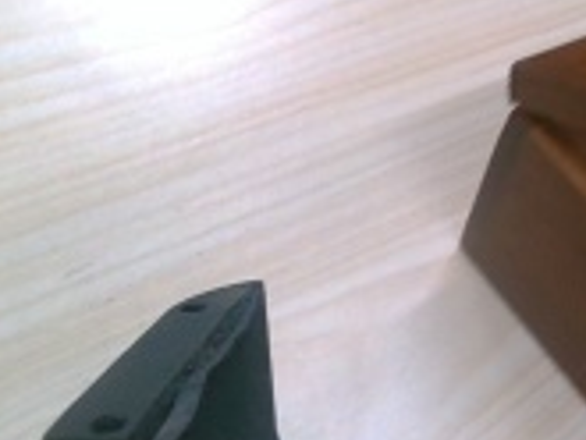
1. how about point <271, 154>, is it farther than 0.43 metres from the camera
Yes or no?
no
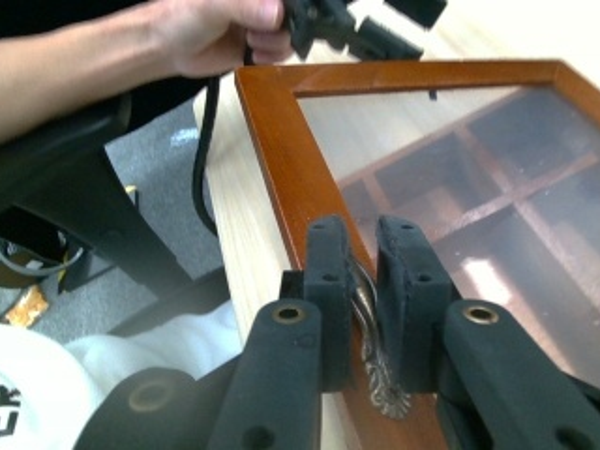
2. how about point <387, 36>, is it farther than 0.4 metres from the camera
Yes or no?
no
